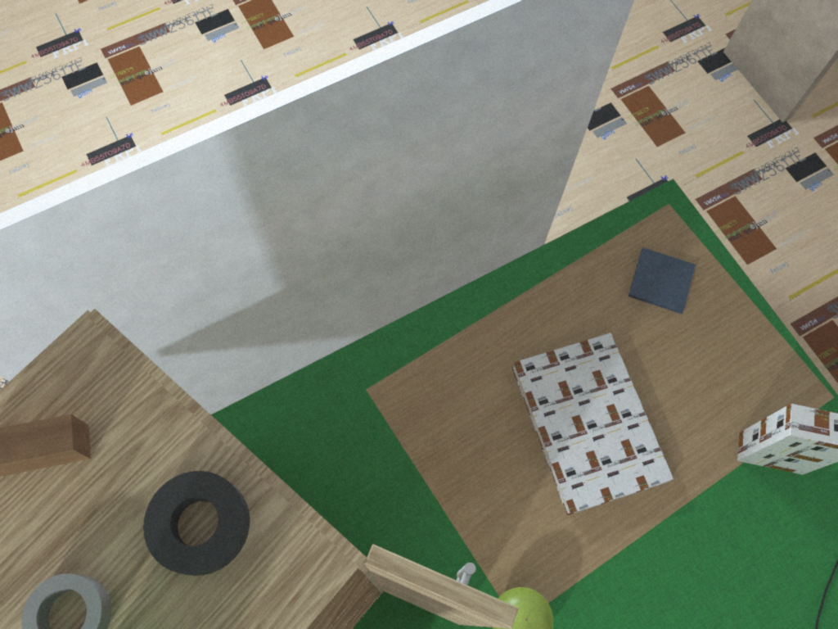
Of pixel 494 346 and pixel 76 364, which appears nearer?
pixel 76 364

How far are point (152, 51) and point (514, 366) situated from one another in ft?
5.265

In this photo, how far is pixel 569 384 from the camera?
1.163 metres

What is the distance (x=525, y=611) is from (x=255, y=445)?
43.9cm

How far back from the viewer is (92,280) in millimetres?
1118

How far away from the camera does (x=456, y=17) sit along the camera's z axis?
41.46 inches

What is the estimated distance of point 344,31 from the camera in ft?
7.450

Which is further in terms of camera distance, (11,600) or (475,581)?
(475,581)

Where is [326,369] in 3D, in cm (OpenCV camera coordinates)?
(-13.8, 8.3, 119.0)

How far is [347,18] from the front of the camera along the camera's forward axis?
7.506 ft

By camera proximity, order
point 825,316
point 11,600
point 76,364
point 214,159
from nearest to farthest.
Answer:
point 11,600 → point 76,364 → point 214,159 → point 825,316

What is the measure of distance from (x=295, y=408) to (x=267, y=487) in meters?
0.610

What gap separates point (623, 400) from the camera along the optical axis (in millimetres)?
1155

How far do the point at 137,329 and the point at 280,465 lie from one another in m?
0.367

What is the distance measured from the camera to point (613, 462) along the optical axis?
1.123 m

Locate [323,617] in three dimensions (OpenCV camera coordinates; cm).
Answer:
(-8.5, 27.0, 70.8)

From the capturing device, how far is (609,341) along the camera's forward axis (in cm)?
118.8
